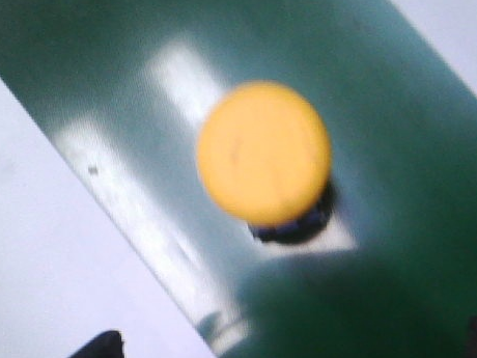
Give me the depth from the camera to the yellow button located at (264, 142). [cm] Approx. 14cm
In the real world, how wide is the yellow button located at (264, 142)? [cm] Approx. 4cm
